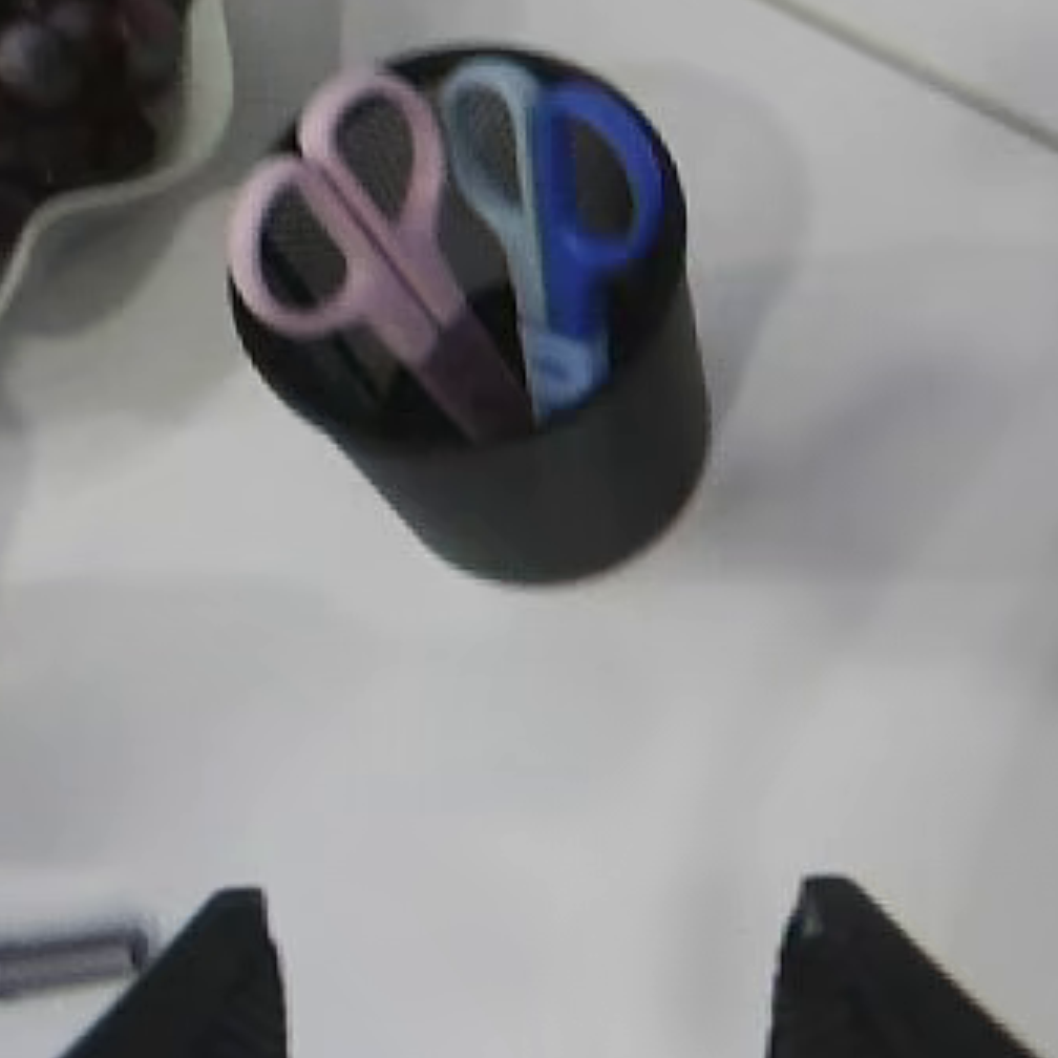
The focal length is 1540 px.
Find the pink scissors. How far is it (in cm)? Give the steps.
Position in the image: (395, 291)
Endpoints: (254, 312), (440, 251)
Span in pixels = √((440 - 254)² + (312 - 251)²) = 196 px
Real span ≈ 3.5 cm
Distance from the camera = focal length · real span / span in pixels = 1540 · 3.5 / 196 = 27.5 cm
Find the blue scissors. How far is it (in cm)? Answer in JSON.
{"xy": [565, 266], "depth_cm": 27.6}
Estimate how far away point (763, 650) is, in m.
0.348
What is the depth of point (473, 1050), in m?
0.338
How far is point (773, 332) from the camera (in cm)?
36.6
